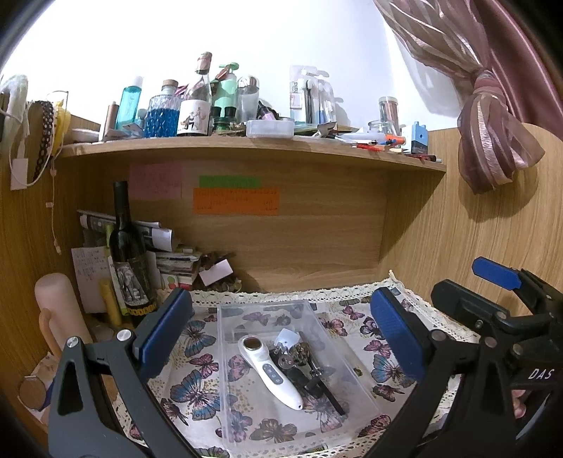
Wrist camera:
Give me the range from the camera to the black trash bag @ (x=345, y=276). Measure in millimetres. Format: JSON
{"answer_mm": null}

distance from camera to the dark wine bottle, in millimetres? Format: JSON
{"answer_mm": 298}

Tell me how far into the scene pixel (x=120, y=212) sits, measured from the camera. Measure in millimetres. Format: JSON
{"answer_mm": 290}

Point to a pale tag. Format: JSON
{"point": [288, 339]}

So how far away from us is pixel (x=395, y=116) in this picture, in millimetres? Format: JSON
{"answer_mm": 449}

